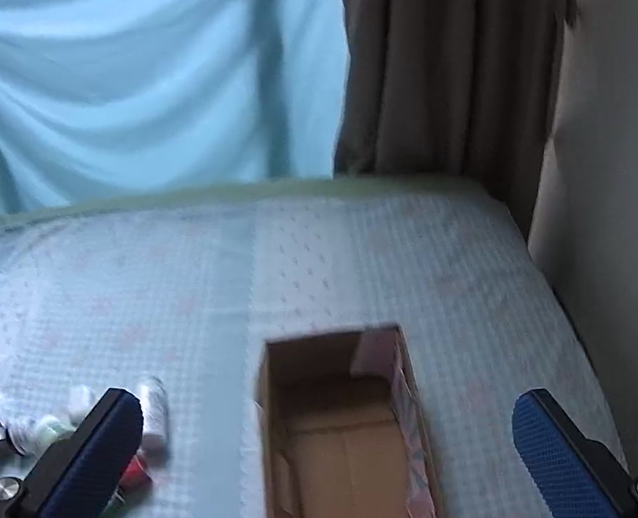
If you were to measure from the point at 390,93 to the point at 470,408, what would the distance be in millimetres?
643

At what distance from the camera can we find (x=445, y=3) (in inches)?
30.14

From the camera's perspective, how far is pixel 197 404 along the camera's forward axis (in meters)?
0.603

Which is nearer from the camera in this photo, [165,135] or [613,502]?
[613,502]

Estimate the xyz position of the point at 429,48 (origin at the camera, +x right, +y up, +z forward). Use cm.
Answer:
(22.8, 43.8, 82.3)

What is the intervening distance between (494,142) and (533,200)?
17.2 cm

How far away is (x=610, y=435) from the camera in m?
0.498

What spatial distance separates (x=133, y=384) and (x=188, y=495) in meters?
0.208

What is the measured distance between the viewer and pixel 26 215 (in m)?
0.990

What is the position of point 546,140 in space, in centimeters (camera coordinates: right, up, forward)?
(52.3, 27.5, 89.9)

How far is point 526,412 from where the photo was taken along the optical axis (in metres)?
0.104

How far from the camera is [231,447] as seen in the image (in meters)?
0.553

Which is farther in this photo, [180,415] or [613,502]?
[180,415]

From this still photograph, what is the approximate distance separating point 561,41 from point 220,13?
0.788 metres

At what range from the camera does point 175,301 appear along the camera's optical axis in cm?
75.3

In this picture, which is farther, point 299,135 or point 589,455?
point 299,135

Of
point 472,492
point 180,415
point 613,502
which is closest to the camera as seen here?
point 613,502

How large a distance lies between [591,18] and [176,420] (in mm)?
1028

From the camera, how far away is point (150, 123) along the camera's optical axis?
111.3cm

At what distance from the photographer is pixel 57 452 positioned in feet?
0.255

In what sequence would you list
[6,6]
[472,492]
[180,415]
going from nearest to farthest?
[472,492], [180,415], [6,6]

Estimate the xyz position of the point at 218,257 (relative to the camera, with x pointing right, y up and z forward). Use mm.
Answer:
(-192, 2, 828)

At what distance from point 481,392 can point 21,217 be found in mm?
1145
